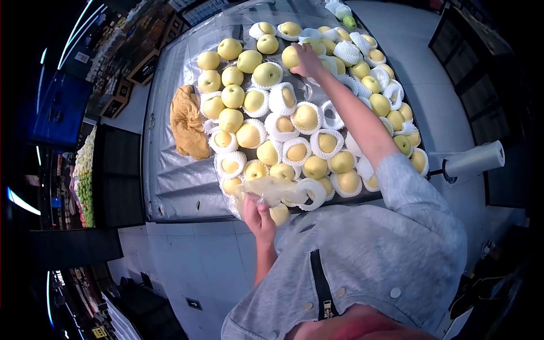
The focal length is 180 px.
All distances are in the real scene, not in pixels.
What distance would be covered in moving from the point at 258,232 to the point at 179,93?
600 millimetres

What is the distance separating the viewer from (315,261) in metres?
0.266

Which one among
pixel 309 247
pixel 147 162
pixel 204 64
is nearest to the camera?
pixel 309 247

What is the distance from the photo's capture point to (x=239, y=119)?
547 mm

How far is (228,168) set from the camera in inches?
23.68

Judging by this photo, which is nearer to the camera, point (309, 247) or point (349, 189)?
point (309, 247)

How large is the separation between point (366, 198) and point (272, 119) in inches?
17.18

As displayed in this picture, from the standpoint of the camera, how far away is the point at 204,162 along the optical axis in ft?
2.331

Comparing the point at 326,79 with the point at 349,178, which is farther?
the point at 349,178

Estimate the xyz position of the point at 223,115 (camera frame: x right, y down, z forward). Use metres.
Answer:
(-0.167, -0.197, 0.527)

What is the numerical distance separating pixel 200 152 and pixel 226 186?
0.170m

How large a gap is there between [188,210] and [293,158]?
1.972 ft

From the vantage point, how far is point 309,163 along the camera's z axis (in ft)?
1.853

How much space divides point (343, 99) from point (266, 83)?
260 millimetres

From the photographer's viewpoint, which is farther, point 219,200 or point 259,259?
point 219,200

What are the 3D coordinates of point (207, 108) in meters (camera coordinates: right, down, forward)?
(-0.227, -0.228, 0.523)

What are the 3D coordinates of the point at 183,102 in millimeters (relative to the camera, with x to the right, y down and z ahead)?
(-340, -275, 543)

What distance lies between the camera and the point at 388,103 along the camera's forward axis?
47.9 cm

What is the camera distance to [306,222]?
1.709 feet

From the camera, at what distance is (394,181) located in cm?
25.0

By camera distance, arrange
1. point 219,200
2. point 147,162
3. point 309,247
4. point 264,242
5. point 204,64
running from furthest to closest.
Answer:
point 147,162 > point 219,200 > point 204,64 > point 264,242 > point 309,247

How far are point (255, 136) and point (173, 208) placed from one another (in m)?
0.651

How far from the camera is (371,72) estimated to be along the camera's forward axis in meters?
0.557
